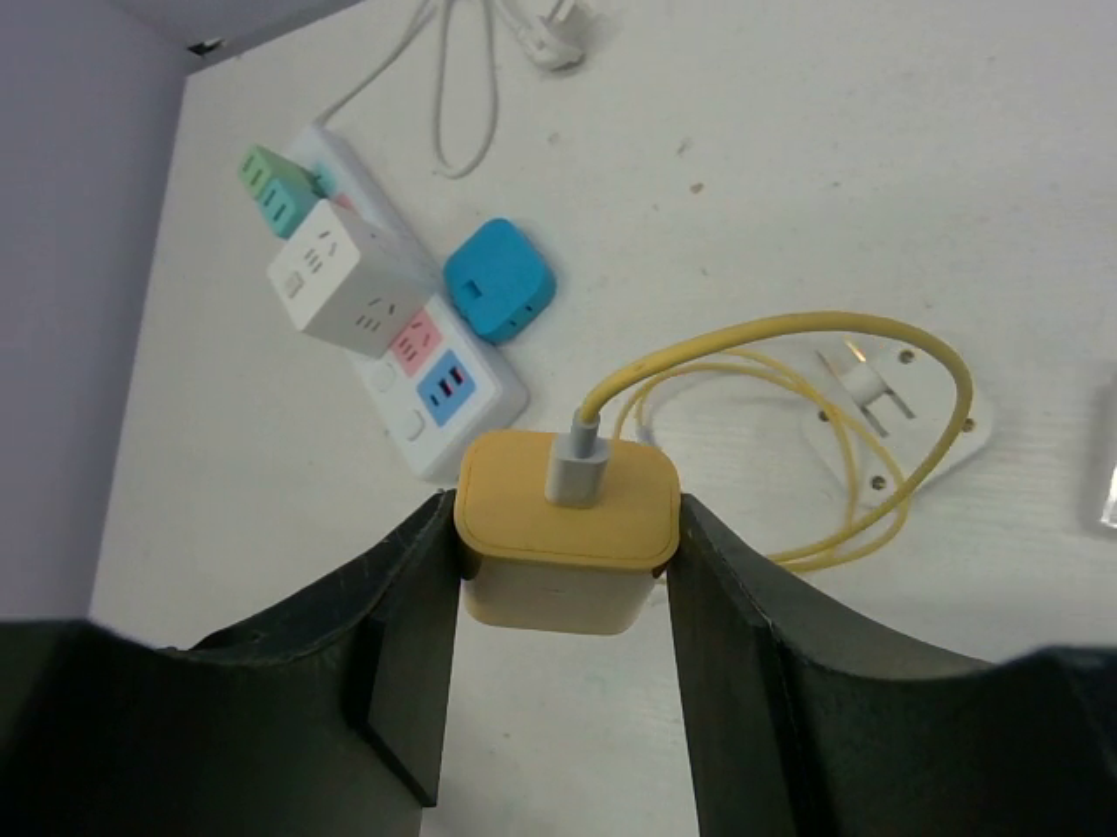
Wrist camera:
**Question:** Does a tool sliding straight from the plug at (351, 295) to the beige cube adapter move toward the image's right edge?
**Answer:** yes

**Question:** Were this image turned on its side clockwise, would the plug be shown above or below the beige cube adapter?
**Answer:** above

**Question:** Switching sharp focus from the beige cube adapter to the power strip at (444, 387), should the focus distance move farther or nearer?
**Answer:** farther

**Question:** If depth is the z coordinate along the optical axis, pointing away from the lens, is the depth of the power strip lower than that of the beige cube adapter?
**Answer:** no

